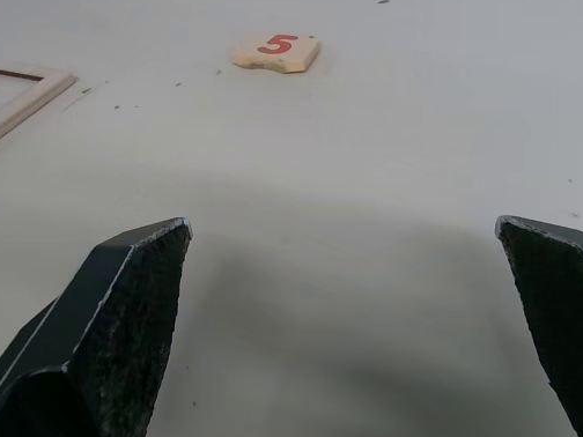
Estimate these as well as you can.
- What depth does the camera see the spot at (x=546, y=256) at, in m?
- 0.081 metres
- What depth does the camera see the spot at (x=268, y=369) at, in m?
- 0.100 metres
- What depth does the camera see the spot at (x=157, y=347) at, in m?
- 0.082 metres
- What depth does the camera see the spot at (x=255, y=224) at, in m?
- 0.130 metres
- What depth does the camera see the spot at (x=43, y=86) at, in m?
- 0.190 metres
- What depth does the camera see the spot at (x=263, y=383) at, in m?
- 0.098 metres
